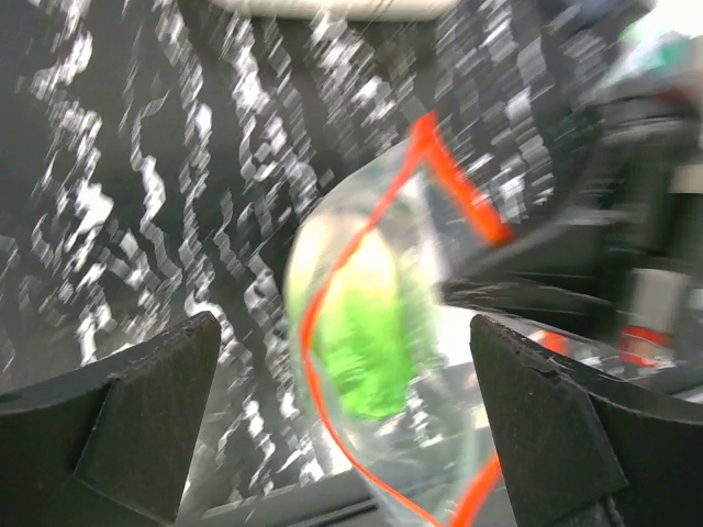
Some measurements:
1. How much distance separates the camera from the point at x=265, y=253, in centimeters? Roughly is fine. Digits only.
42
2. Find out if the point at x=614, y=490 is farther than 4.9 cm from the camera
Yes
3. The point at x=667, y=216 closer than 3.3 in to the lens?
No
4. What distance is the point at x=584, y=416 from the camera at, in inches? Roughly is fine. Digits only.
3
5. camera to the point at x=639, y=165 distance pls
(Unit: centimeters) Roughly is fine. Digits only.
14
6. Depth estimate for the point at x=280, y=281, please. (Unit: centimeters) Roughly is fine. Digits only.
42
